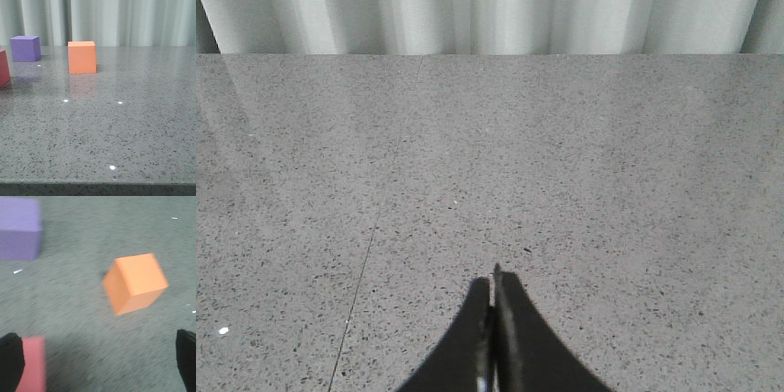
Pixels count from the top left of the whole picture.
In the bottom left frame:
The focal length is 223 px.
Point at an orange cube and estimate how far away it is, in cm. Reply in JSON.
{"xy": [135, 283], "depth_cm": 29.2}
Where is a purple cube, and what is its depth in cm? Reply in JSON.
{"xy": [14, 233], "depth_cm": 28.4}
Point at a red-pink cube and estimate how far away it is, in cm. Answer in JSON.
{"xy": [30, 374], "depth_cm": 20.2}
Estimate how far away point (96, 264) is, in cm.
37.0
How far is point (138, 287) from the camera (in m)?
0.290
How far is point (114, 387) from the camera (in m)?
0.279
